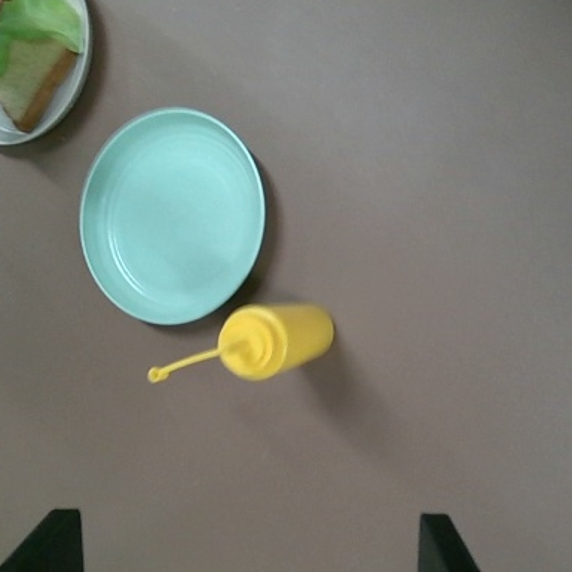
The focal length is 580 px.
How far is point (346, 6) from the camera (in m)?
0.494
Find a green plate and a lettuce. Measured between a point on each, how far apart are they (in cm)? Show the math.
Green plate: at (173, 198), depth ~ 55.1 cm
Lettuce: at (37, 15), depth ~ 56.7 cm
Gap in the image plane ~ 23.2 cm
Depth gap = 56.7 - 55.1 = 1.6 cm
Straight-line distance = sqrt(gap in the image plane**2 + depth gap**2) = sqrt(23.2**2 + 1.6**2) = 23.3 cm
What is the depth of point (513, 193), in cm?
44.8
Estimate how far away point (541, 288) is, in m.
0.442
